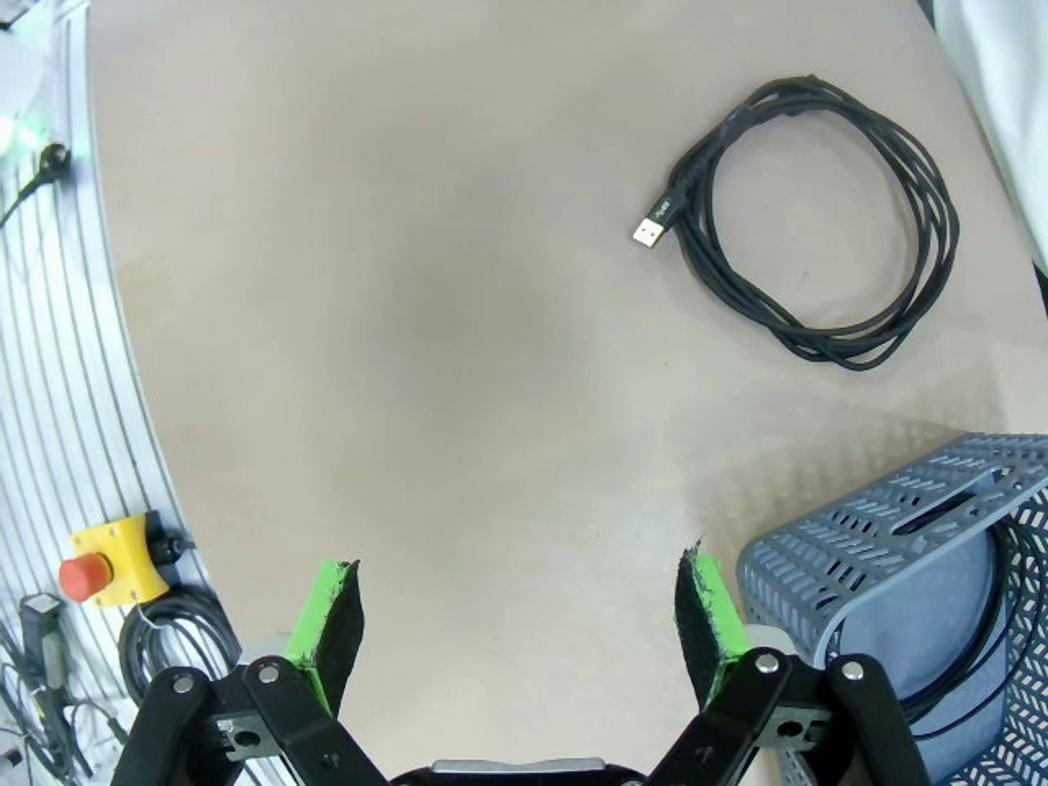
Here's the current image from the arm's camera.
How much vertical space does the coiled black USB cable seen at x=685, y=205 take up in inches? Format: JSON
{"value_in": 1.2}
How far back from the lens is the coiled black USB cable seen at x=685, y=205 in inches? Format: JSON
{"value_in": 11.2}
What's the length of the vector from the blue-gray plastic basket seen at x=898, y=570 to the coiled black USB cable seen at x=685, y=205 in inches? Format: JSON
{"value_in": 7.9}
